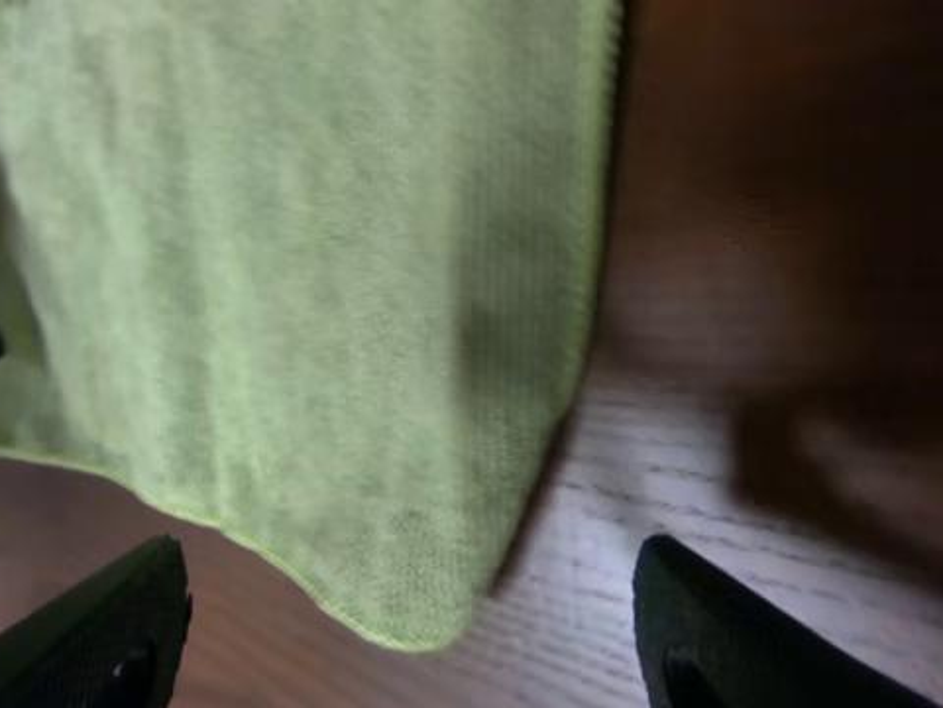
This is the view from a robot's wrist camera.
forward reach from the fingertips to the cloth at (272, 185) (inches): 3.6
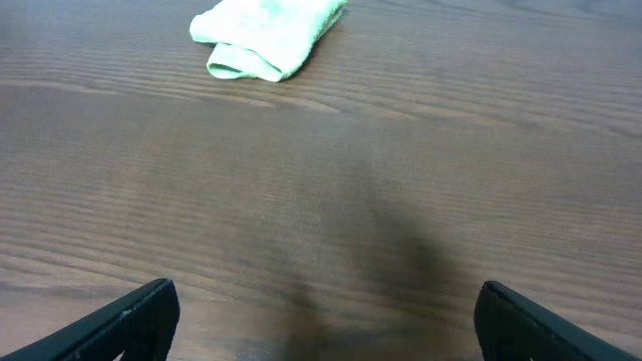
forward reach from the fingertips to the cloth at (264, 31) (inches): 11.6
